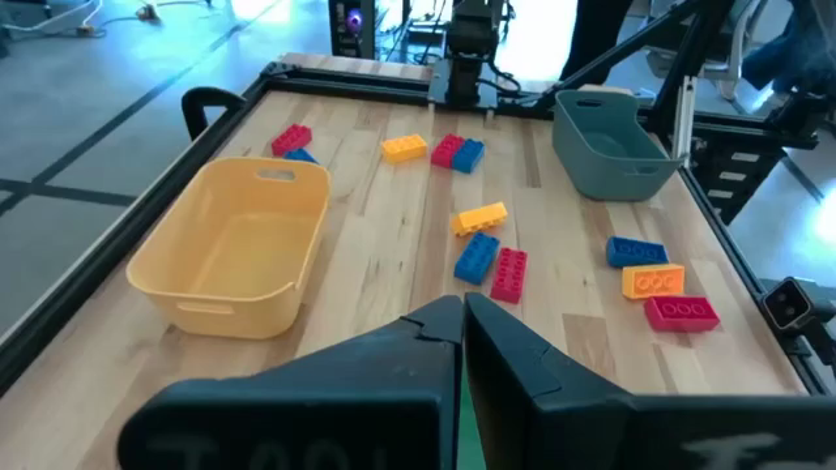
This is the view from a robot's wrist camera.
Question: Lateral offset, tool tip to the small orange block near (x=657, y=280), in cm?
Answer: Right 25.1 cm.

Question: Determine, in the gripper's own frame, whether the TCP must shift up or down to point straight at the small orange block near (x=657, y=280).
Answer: Down.

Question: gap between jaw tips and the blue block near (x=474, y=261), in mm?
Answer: Around 366 mm.

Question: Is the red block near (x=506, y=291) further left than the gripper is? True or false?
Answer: False.

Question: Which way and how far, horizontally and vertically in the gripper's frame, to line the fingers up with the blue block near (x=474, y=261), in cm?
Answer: Right 4.7 cm and down 13.0 cm.

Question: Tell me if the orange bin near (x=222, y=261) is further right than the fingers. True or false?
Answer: False.

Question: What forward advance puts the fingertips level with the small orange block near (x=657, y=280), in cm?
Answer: Around 32.8 cm.

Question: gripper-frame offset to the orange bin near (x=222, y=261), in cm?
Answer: Left 23.1 cm, down 12.7 cm and forward 33.1 cm.

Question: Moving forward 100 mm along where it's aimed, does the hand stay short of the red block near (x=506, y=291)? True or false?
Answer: True.

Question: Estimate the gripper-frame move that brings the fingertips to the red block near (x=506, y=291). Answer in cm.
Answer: Right 7.8 cm, down 15.0 cm and forward 30.6 cm.

